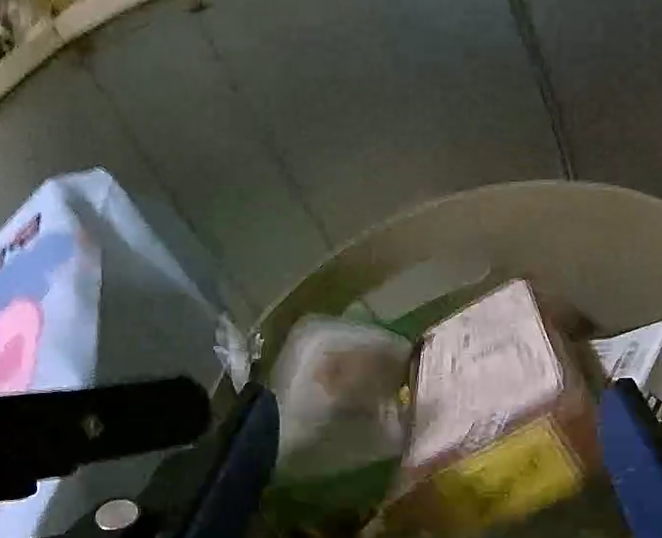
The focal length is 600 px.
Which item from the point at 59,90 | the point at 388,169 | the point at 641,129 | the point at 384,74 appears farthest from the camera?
the point at 59,90

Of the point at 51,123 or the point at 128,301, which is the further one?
the point at 51,123

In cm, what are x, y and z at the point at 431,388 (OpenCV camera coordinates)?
(3.5, 4.2, 20.7)

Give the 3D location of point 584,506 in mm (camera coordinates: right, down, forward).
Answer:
(72, 71, 156)

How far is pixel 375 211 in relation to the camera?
2.060 ft

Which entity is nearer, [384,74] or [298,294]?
[298,294]

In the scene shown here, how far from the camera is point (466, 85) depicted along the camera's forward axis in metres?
0.41

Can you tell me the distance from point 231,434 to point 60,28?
902mm

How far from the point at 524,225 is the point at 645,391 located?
10.4cm

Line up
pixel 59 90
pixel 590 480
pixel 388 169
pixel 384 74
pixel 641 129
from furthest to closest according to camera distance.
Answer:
1. pixel 59 90
2. pixel 388 169
3. pixel 384 74
4. pixel 641 129
5. pixel 590 480

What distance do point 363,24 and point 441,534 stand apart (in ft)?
1.25

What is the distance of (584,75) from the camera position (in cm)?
33.8

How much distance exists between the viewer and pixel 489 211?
0.25 metres

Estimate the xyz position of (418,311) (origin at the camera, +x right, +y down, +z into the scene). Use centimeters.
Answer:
(4.0, 2.0, 27.6)

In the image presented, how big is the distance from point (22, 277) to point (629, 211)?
349mm

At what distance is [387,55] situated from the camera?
444 mm

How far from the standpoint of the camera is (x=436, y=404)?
19.5 centimetres

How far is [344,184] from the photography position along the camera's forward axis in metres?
0.63

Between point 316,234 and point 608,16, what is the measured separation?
0.51 m

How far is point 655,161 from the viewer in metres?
0.35

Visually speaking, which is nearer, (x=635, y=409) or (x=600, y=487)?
(x=635, y=409)

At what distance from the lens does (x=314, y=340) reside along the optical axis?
247mm

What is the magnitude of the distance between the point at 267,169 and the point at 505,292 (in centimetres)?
53.0
